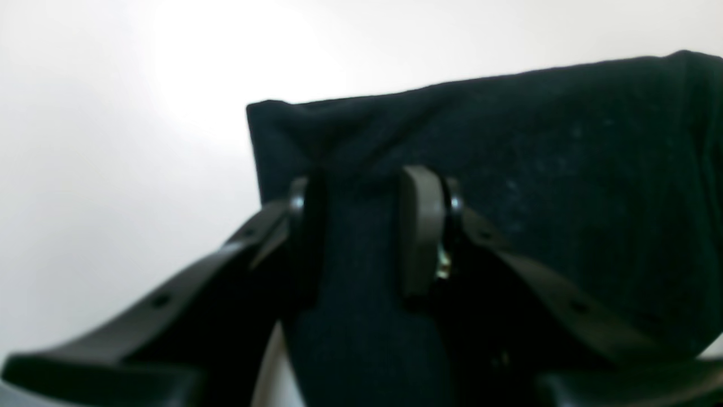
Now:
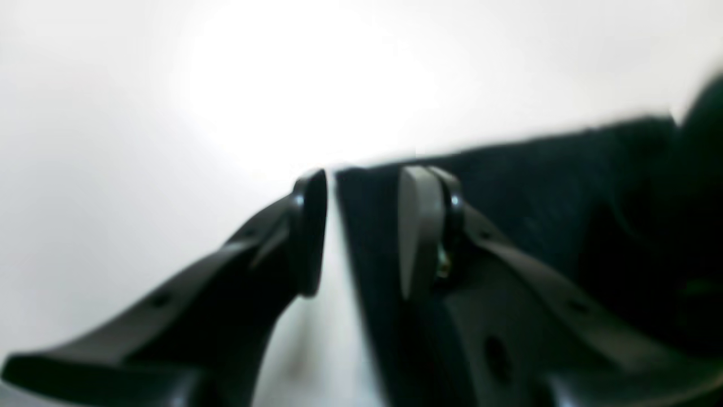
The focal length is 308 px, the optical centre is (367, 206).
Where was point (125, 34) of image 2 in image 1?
out of view
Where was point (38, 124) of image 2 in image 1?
out of view
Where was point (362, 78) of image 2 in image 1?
out of view
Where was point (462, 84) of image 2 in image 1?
out of view
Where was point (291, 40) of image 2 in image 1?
out of view
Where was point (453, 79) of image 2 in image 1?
out of view
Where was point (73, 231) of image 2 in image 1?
out of view
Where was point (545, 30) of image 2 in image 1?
out of view
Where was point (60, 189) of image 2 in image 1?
out of view
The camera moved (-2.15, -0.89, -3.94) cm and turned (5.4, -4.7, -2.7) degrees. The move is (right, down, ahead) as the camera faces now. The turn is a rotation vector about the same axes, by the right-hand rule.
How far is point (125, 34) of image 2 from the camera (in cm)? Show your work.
In image 1: out of view, so can't triangulate
Estimated depth ≈ 14.8 cm
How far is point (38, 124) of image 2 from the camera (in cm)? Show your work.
In image 1: out of view, so can't triangulate
Estimated depth ≈ 13.4 cm
